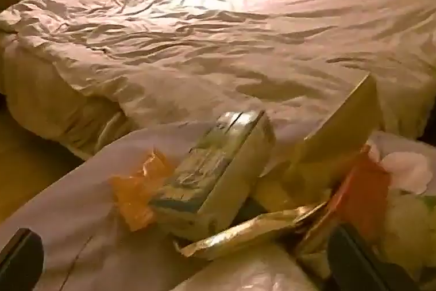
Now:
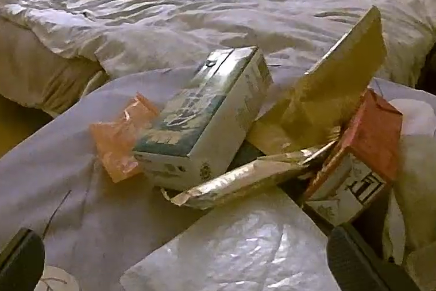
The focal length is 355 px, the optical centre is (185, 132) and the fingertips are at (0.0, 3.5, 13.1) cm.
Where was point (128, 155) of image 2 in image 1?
[144, 207]
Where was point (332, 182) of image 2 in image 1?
[321, 238]
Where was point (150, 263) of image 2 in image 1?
out of view
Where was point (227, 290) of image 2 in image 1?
out of view
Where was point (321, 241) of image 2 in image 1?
[308, 288]
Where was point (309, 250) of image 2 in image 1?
out of view
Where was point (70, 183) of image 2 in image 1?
[91, 229]
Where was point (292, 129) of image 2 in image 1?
[291, 187]
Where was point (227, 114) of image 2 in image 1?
[233, 175]
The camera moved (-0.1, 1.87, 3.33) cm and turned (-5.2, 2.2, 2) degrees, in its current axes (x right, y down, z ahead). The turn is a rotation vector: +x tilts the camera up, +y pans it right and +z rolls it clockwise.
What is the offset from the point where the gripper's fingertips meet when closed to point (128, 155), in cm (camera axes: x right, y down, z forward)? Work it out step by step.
In image 1: (144, 207)
Lens distortion: small
With the camera's turn undone = (144, 207) rotated by (5.2, -2.2, -2) degrees = (133, 176)
Parallax in y = 176 - 155 = 21 px
Pixels from centre = 176 - 132 = 44 px
Depth = (focal length * move down - pixels from centre * move ahead) / parallax = (355 * 1.87 - 44 * 3.33) / 21 = (663.85 - 146.52) / 21 = 517.33 / 21 = 24.6 cm
Right of the camera = (x - centre x) * depth / focal length = (128 - 185) * 24.6 / 355 = -3.9 cm
Down from the camera = (y - centre y) * depth / focal length = (155 - 132) * 24.6 / 355 = 1.6 cm
From the fingertips = (right, down, depth) - fingertips = (-3.9, 1.6, 24.6) - (0.0, 3.5, 13.1) = (-3.9, -1.9, 11.5) cm
Between the fingers? no
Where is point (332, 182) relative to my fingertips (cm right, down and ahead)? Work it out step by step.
In image 1: (321, 238)
Lens distortion: too large to triangulate
Depth ~ 17.8 cm
Right of the camera ~ 7.9 cm
Down from the camera ~ 2.7 cm
From the fingertips = (right, down, depth) - fingertips = (7.9, 2.7, 17.8) - (0.0, 3.5, 13.1) = (7.9, -0.8, 4.7) cm
Between the fingers? no
